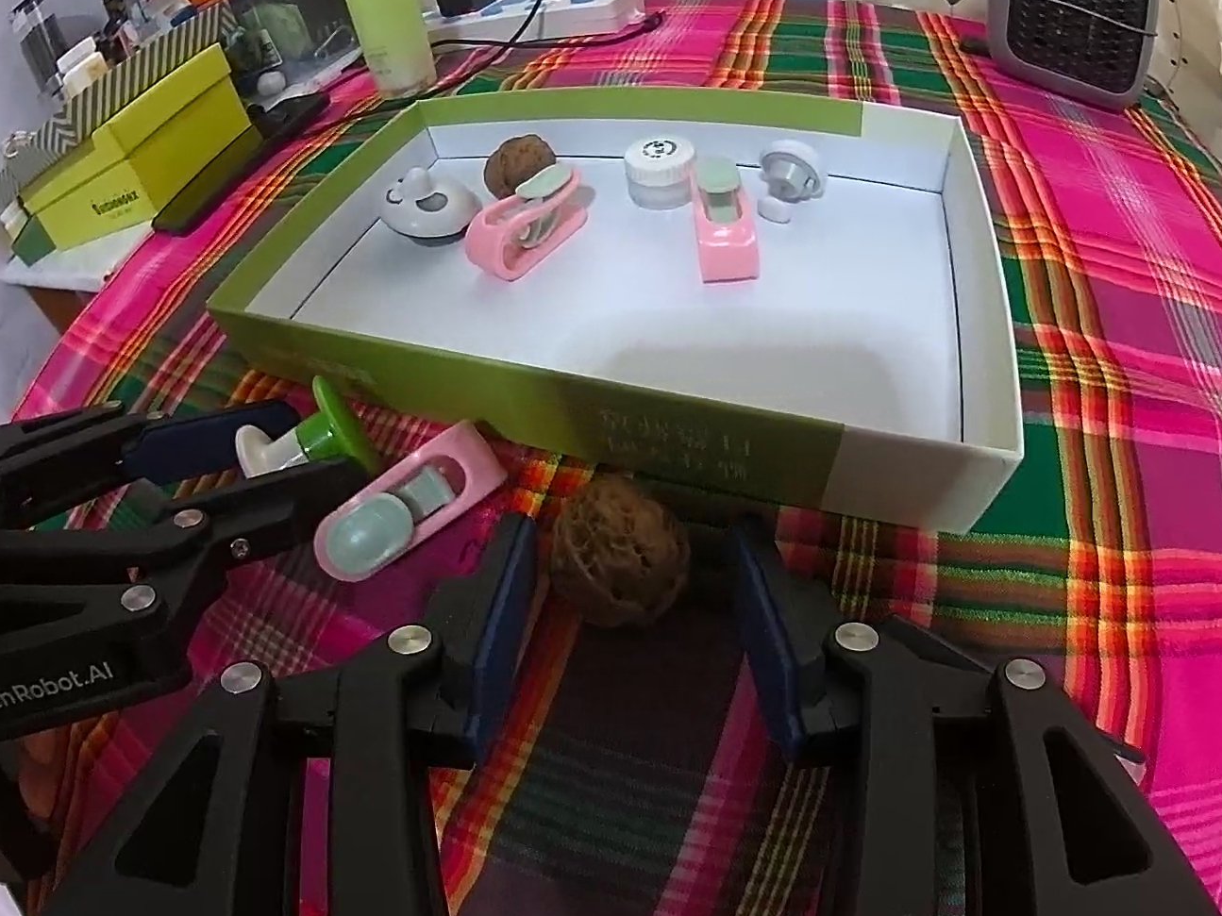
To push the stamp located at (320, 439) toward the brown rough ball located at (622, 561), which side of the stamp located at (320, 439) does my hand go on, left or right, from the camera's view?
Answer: Left.
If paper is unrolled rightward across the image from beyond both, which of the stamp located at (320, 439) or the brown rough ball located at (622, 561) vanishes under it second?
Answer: The brown rough ball.
